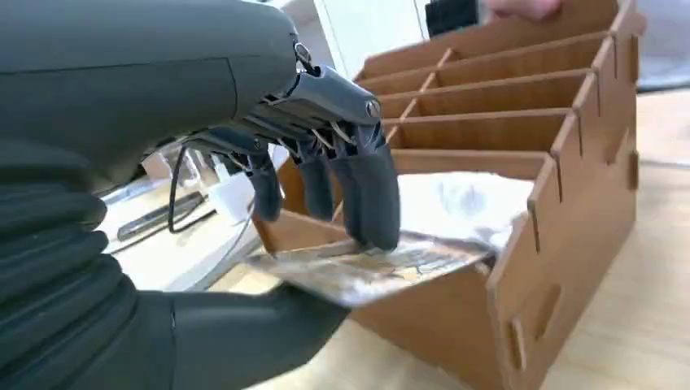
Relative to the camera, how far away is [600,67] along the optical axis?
16.6 centimetres

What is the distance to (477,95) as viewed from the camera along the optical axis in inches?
8.79

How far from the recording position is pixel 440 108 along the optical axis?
0.808 feet

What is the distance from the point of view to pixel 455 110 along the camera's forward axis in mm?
239

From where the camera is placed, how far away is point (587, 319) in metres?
0.196

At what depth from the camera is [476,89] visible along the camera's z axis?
22.2 cm

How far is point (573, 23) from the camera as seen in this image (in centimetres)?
20.2

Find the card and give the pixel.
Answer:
[366, 263]
